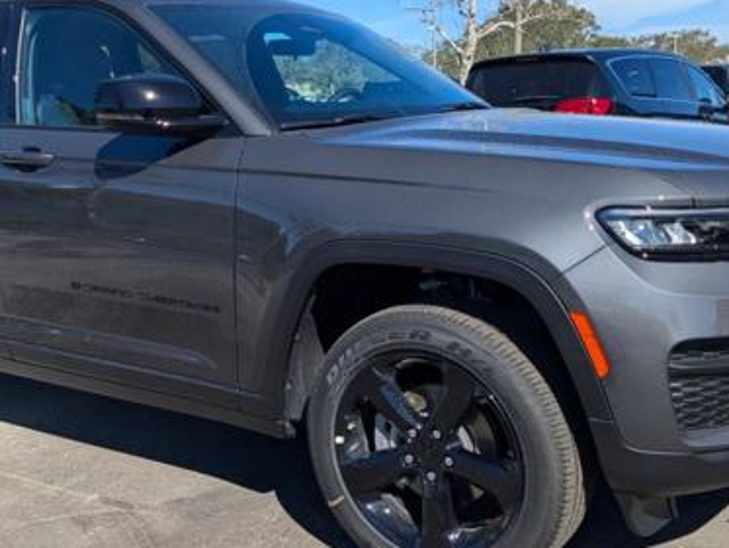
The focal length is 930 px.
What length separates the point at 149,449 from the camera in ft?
12.9

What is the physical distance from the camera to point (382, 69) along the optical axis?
3.71 m

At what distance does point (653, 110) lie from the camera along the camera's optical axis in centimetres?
831

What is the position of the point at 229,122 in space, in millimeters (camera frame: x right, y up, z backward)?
(-436, 489, -2962)

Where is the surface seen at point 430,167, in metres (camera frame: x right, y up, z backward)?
(0.19, 0.30, -2.61)

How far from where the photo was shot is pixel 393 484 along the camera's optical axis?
113 inches

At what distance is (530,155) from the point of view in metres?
2.57

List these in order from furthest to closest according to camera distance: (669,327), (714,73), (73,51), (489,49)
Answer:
(489,49) → (714,73) → (73,51) → (669,327)

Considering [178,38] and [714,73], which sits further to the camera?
[714,73]

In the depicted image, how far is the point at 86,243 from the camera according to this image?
3196 millimetres

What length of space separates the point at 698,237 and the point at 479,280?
0.63m

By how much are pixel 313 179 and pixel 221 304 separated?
0.52 meters

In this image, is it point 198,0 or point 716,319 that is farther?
point 198,0

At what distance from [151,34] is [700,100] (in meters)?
7.46

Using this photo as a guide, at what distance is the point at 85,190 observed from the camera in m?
3.18

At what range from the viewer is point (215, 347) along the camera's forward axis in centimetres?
301

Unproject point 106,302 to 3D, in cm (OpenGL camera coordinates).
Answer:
(-90, -10, -320)

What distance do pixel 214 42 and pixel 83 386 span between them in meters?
1.35

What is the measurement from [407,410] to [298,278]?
19.6 inches

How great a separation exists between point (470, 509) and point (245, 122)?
1.37 meters

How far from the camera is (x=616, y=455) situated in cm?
248

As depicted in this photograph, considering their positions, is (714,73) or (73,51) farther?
(714,73)

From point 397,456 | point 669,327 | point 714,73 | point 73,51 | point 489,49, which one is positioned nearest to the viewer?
point 669,327
